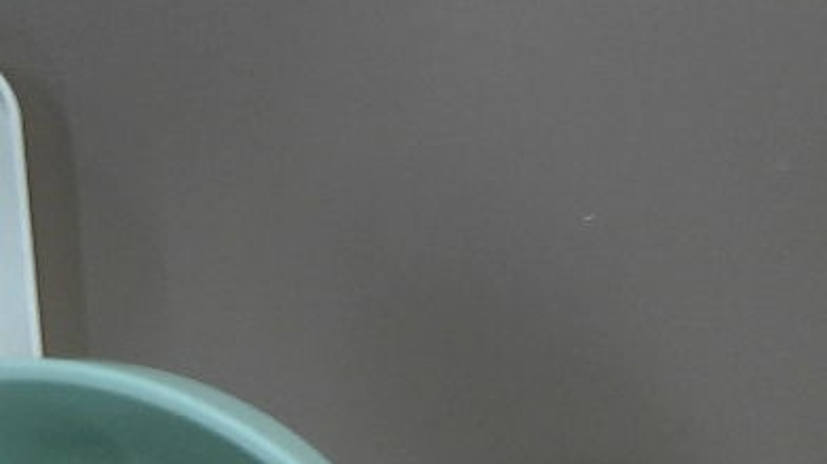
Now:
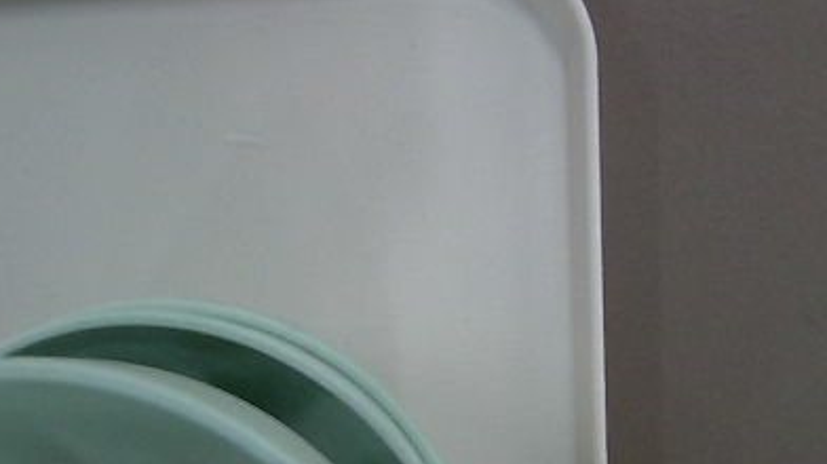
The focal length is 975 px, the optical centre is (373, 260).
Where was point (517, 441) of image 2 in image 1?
[4, 349]
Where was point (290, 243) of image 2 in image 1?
out of view
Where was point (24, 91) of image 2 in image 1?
out of view
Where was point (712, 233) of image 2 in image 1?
[110, 221]
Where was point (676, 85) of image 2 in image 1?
[84, 133]
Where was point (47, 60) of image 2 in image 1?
out of view
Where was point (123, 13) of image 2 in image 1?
out of view
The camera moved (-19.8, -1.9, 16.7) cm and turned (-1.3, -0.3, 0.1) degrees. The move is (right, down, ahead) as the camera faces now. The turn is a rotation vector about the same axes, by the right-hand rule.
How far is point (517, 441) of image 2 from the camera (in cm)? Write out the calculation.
In image 1: (4, 349)
Lens distortion: small
Without the rotation = (4, 349) rotated by (1.3, 0.3, -0.1) degrees = (11, 327)
Shift in x = 11 − 517 = -506 px
Pixels from centre = 11 − 373 = -362 px
Depth = (focal length × move right − pixels from centre × move ahead) ÷ shift = (975 × (-19.8) − (-362) × 16.7) ÷ (-506) = (-19305 − (-6045.4)) ÷ (-506) = -13259.6 ÷ (-506) = 26.2 cm
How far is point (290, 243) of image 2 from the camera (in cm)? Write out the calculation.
In image 1: out of view, so can't triangulate
Depth ≈ 25.9 cm
